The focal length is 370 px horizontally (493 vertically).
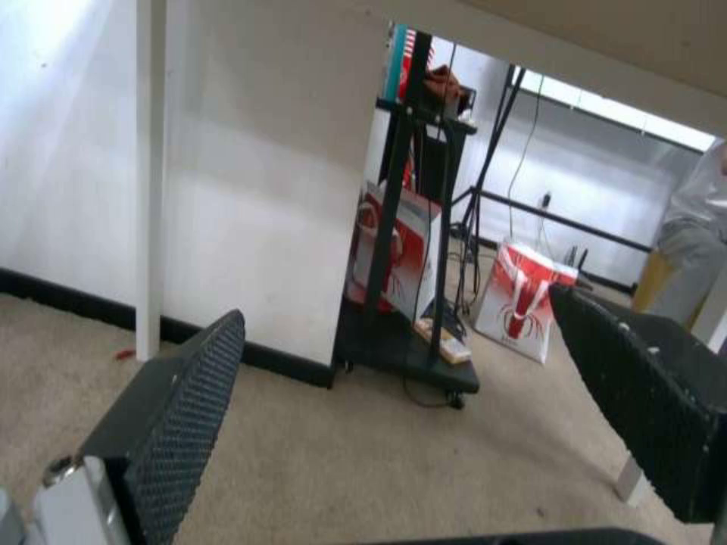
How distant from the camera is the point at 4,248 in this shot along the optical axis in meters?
0.868

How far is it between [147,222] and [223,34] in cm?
33.3

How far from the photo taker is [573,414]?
121.1 centimetres

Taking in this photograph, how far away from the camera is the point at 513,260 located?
1434 millimetres

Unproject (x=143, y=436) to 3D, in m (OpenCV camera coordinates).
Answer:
(-0.041, 0.022, 0.067)

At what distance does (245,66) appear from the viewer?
0.767 meters

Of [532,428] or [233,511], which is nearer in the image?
[233,511]

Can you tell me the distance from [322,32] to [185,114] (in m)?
0.326

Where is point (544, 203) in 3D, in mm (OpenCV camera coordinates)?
(1420, -447, 2907)

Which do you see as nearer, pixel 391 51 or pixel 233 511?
pixel 233 511

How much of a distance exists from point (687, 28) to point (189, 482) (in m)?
0.661

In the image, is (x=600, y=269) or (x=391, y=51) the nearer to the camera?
(x=391, y=51)

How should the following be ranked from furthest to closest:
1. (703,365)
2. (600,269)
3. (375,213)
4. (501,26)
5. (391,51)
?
(600,269) > (375,213) > (391,51) > (501,26) > (703,365)

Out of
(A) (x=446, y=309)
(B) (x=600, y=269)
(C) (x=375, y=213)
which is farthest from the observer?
(B) (x=600, y=269)

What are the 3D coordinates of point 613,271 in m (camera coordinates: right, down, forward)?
(2.052, -0.050, 3.027)

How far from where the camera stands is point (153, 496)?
0.069m

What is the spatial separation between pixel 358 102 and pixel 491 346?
97.5cm

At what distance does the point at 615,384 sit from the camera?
0.284 ft

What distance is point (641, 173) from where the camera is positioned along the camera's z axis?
2.842 metres

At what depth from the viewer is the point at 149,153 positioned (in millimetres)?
715

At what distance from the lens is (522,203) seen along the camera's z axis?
2.899 m

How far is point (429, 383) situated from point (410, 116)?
1.752 feet

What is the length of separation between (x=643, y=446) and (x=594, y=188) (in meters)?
3.355
